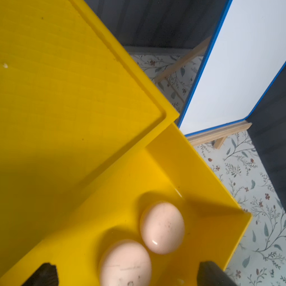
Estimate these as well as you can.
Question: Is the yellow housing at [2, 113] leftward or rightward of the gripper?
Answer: Left.

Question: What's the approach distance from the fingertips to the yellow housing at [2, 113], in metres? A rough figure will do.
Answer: About 0.05 metres.

